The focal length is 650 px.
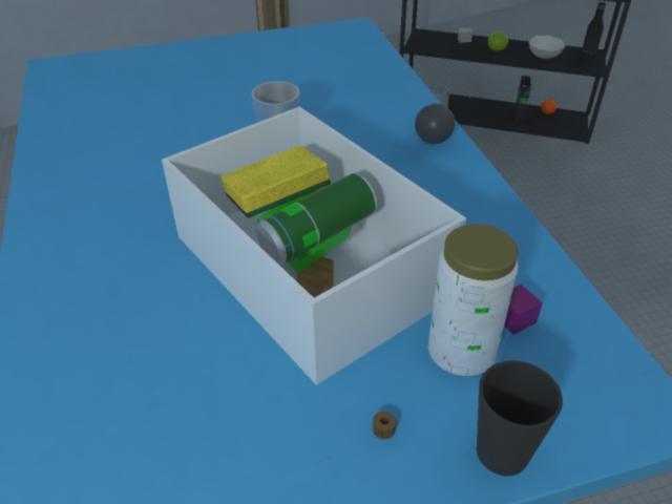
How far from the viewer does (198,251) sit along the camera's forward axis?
0.80 m

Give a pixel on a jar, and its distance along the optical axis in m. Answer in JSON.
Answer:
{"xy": [471, 298], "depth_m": 0.595}

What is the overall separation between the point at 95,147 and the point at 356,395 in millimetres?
609

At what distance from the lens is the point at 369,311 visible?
0.66 m

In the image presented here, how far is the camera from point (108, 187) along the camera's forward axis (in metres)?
0.93

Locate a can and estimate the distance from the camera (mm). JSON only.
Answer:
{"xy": [316, 217], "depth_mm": 694}

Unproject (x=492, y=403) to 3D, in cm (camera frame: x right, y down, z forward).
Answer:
(14.4, 14.0, 59.8)

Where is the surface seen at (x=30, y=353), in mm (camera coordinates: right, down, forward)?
(-330, 110, 703)

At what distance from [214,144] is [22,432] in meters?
0.38

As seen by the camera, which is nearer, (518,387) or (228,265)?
(518,387)

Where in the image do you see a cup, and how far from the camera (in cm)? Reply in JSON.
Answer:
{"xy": [518, 404], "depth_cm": 59.9}

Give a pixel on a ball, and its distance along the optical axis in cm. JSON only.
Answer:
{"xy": [435, 124], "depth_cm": 96.4}

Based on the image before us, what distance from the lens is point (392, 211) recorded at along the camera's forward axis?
776 mm

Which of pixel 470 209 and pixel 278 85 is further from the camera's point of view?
pixel 278 85

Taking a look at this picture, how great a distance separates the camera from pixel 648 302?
205.2cm

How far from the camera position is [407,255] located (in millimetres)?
647

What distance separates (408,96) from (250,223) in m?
0.42

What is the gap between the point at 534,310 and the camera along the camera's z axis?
27.90 inches

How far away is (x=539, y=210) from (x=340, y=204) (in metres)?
1.86

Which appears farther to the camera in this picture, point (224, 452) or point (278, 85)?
point (278, 85)

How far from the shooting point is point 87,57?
1.25m
